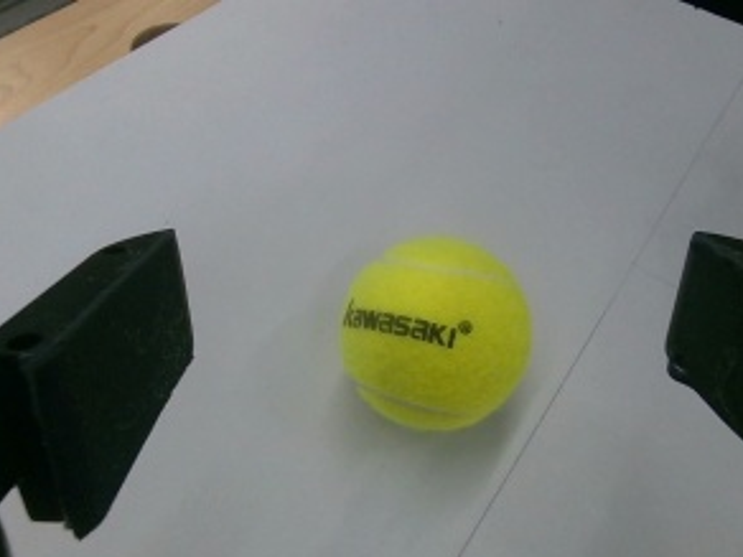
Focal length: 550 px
What width must the gripper clear to close on the tennis ball at pixel (x=436, y=326)?
about 6.1 cm
Estimate how far from the lens the tennis ball at pixel (x=436, y=326) is.
about 16.4 cm
